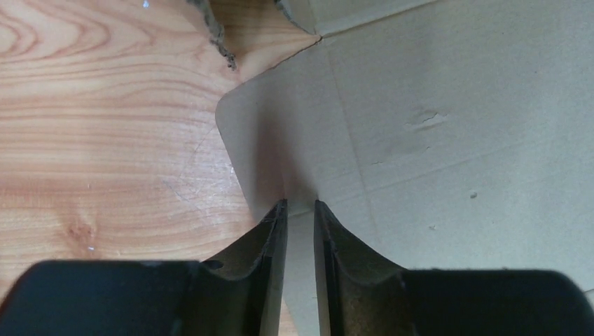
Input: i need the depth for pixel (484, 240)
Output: Roughly 0.168 m from the viewpoint.
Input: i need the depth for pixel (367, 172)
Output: Roughly 0.153 m from the viewpoint.
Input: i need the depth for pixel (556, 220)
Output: Roughly 0.169 m from the viewpoint.
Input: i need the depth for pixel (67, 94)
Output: Roughly 0.133 m from the viewpoint.
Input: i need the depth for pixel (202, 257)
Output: Roughly 0.158 m from the viewpoint.
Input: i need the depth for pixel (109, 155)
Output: Roughly 0.142 m from the viewpoint.
